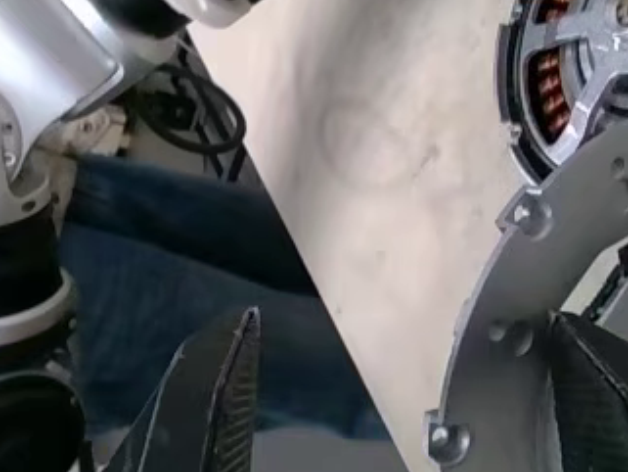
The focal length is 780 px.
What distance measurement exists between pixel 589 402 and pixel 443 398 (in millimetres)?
18

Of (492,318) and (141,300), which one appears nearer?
(492,318)

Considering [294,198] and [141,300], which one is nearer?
[294,198]

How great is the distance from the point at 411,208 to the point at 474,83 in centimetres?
5.1

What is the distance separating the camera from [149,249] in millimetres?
772

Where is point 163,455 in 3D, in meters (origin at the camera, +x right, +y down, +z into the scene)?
(-0.014, 0.020, 0.071)

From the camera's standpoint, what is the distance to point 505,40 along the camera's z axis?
20.4cm

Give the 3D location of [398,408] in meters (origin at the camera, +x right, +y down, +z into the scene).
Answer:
(0.030, 0.061, 0.275)

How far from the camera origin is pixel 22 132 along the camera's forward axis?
11.22 inches

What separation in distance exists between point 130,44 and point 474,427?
0.217 meters

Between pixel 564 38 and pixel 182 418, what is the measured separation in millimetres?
148

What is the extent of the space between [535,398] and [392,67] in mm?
218

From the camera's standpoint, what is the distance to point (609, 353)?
86 mm

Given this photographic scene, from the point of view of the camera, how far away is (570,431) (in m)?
0.093

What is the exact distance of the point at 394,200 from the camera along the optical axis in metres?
0.292

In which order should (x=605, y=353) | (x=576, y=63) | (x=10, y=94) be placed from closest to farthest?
(x=605, y=353) → (x=576, y=63) → (x=10, y=94)

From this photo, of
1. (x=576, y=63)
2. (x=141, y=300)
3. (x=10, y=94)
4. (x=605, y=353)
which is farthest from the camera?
(x=141, y=300)

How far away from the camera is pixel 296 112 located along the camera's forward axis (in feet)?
1.236

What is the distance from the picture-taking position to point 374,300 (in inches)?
11.69

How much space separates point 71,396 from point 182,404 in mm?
266

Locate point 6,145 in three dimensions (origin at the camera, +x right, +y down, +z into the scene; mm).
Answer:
(-114, -33, 283)

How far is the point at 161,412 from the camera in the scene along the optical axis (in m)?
0.076

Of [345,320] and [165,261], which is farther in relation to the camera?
[165,261]
